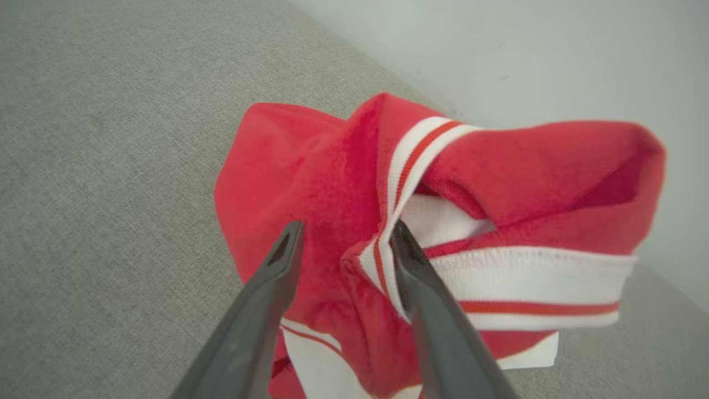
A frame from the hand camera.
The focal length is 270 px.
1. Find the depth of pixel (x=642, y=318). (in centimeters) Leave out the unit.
21.5
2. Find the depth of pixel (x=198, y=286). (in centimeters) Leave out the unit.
15.4
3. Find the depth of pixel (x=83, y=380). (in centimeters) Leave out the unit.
12.8
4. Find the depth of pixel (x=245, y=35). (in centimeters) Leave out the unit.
26.0
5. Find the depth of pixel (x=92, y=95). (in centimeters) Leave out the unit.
19.3
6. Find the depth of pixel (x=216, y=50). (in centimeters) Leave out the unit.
24.1
